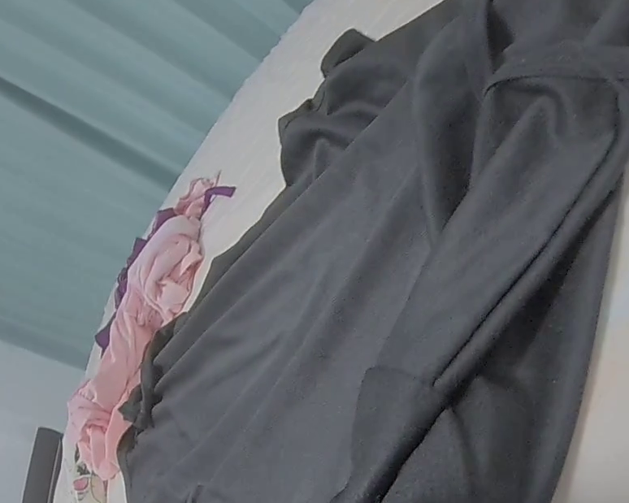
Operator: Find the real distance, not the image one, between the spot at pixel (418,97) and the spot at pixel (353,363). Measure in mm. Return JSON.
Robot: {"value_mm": 128}
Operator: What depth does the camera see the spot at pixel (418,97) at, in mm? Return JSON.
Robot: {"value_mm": 194}
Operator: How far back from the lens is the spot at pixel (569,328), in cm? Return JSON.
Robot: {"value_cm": 10.0}
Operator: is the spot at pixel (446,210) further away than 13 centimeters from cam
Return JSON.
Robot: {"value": true}
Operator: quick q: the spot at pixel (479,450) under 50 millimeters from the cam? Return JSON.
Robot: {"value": false}
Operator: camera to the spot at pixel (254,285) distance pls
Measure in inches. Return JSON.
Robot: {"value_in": 13.0}
